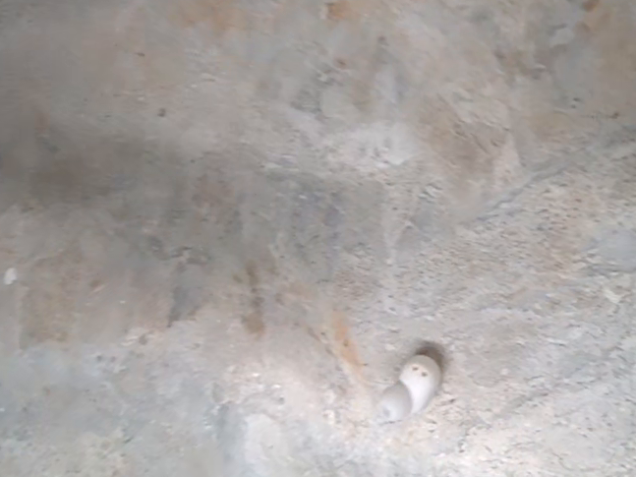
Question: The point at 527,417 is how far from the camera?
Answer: Around 0.240 meters.

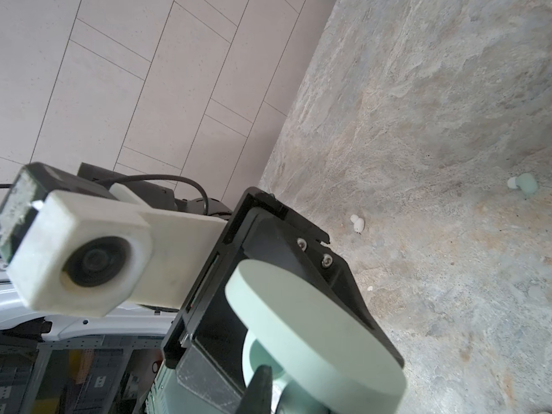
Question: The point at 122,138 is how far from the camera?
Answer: Around 0.642 meters.

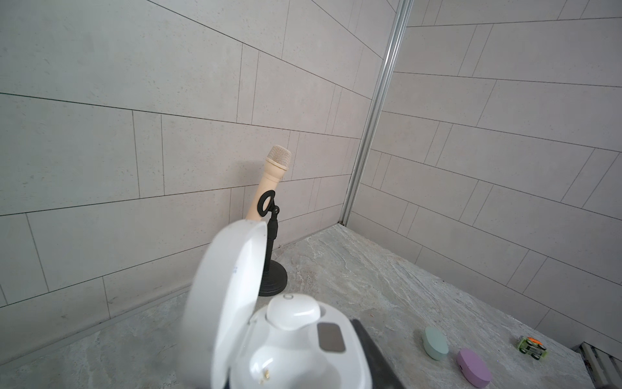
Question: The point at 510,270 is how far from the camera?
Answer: Around 0.639 meters.

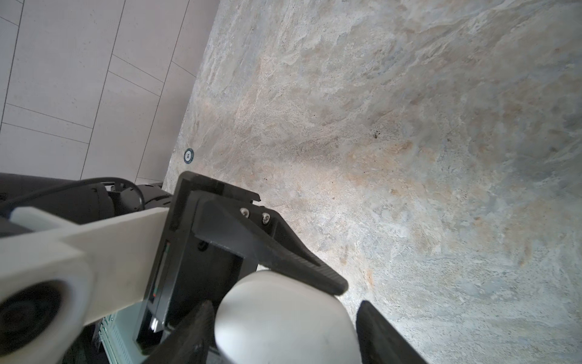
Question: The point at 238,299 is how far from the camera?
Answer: Around 0.088 meters.

